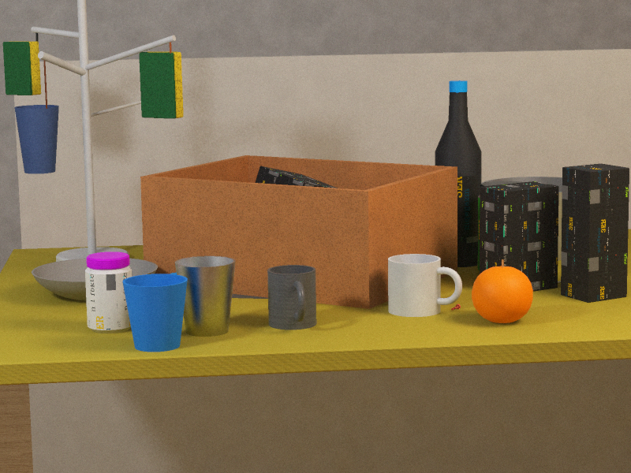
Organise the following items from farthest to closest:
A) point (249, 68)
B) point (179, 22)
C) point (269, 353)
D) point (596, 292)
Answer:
point (179, 22), point (249, 68), point (596, 292), point (269, 353)

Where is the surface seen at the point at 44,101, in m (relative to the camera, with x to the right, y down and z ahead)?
(-0.524, -0.262, 2.841)

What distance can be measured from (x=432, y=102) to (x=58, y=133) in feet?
2.42

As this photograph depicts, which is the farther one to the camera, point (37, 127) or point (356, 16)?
point (356, 16)

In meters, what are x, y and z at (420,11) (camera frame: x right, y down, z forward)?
(0.346, -0.739, 4.825)

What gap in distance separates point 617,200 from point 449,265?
32.0 centimetres

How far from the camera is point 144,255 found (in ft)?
7.54

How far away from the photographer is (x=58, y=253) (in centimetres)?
250.6

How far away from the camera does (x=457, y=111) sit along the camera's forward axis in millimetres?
2382

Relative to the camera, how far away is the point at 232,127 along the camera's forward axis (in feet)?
9.47

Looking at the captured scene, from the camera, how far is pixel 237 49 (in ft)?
15.44

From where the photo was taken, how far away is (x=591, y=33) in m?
4.98

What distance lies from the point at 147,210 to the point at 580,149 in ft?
3.47

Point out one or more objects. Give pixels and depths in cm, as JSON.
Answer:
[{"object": "sponge", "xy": [161, 84], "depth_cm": 236.8}, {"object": "jar", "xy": [107, 292], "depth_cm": 197.3}]

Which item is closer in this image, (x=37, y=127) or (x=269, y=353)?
(x=269, y=353)

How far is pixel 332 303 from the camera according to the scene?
2.14 m

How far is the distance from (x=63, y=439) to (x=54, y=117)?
830 millimetres

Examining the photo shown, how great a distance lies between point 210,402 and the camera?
2976mm
